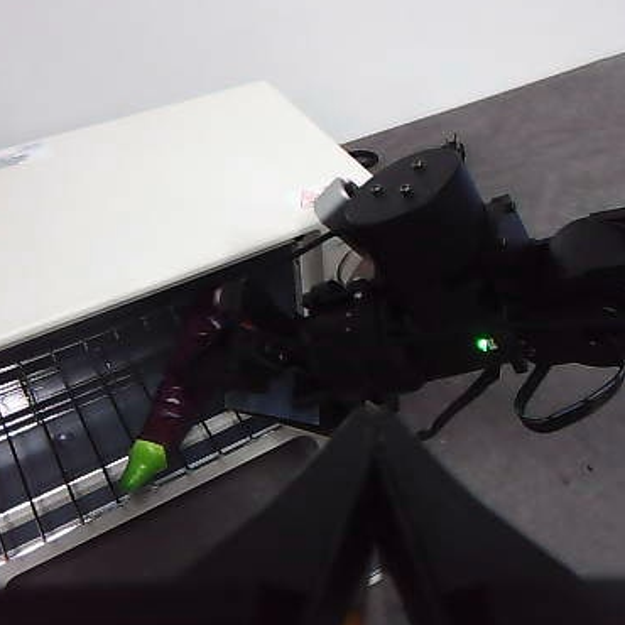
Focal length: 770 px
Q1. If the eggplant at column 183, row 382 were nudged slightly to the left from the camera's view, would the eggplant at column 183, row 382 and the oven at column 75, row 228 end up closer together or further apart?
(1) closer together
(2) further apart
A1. (1)

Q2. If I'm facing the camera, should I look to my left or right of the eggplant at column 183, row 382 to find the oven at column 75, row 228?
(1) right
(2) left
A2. (1)

